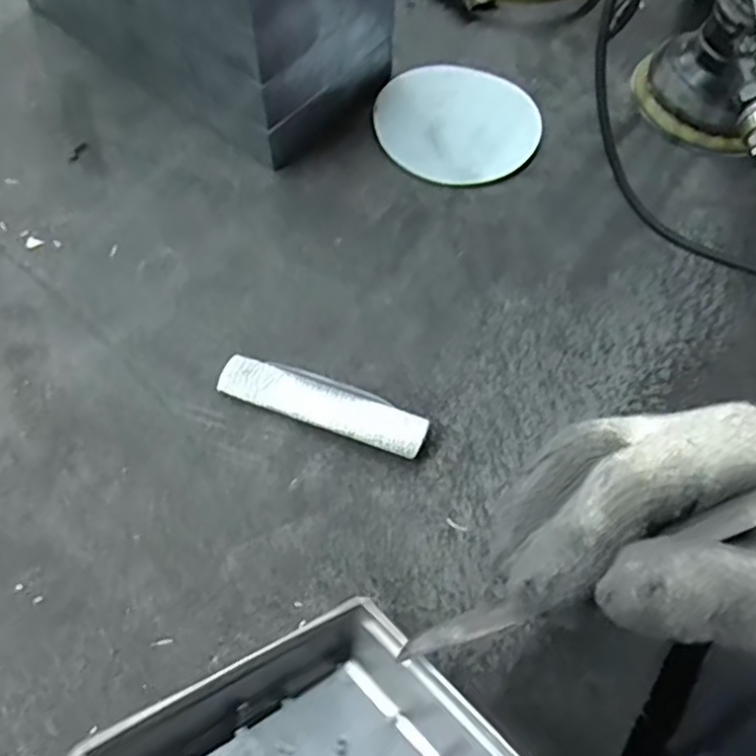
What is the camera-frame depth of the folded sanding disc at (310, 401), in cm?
35.6
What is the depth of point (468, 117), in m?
0.46
